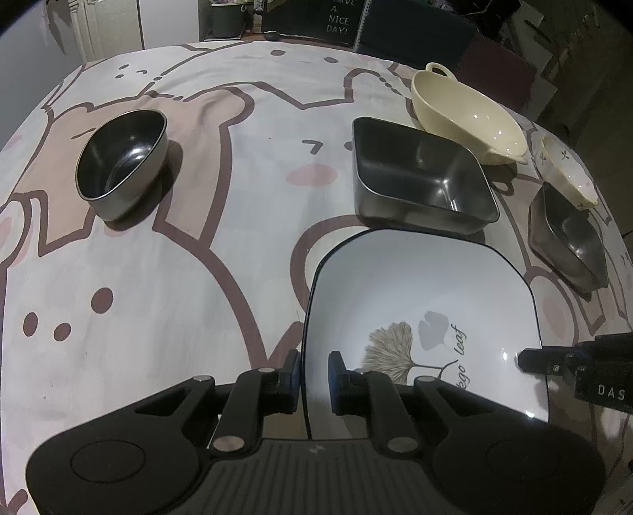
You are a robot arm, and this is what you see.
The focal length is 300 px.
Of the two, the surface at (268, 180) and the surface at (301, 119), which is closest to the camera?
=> The surface at (268, 180).
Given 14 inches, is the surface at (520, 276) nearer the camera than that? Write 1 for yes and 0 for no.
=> 1
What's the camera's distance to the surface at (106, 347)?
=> 6.8 inches.
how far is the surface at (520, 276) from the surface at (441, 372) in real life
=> 3.4 inches.
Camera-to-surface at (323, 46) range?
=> 58.0 inches.
